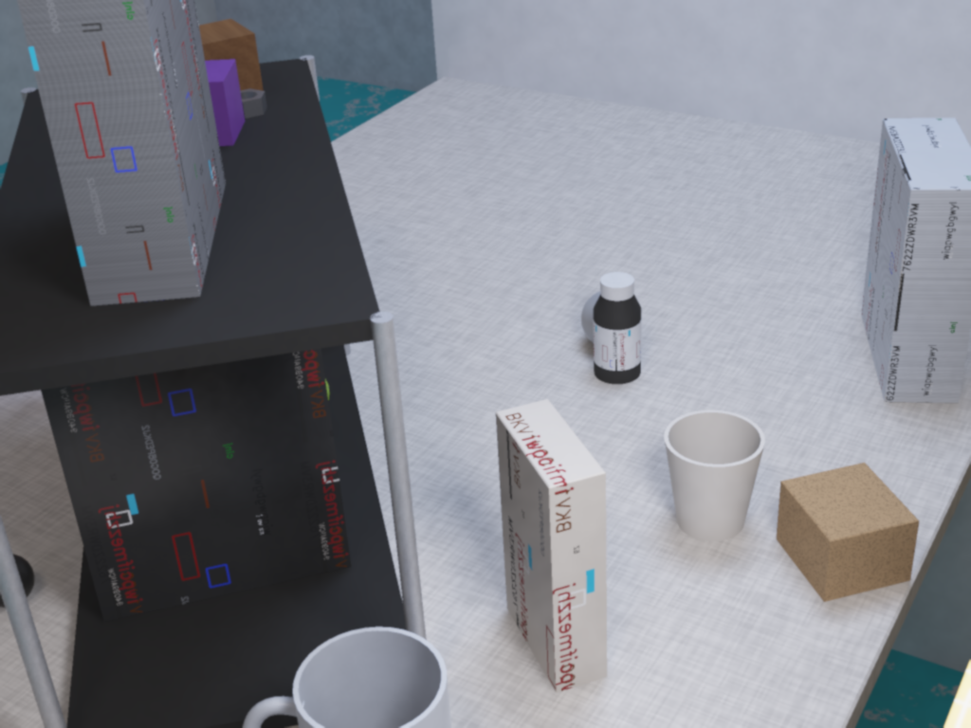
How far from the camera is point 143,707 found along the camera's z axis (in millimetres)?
860

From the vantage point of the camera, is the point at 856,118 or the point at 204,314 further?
the point at 856,118

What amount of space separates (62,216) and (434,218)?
70.2cm

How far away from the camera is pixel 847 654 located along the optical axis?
0.886m

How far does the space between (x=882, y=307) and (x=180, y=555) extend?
644mm

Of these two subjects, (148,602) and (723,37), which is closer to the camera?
(148,602)

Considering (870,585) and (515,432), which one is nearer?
(515,432)

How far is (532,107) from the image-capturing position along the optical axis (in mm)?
1814

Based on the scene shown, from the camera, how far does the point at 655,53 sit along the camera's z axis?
5.724ft

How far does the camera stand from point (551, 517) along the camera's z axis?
2.599ft

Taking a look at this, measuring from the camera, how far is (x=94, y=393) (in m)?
0.842

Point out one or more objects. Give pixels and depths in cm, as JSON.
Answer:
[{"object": "nut", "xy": [253, 102], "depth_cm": 99.1}]

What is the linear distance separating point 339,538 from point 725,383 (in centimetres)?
41.3

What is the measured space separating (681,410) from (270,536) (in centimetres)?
40.0

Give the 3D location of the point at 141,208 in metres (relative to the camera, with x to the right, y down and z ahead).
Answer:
(-0.189, -0.086, 0.717)

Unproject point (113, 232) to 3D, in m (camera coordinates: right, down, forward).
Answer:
(-0.207, -0.073, 0.723)

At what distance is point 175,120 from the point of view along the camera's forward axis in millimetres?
720

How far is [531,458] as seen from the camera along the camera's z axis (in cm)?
80.7
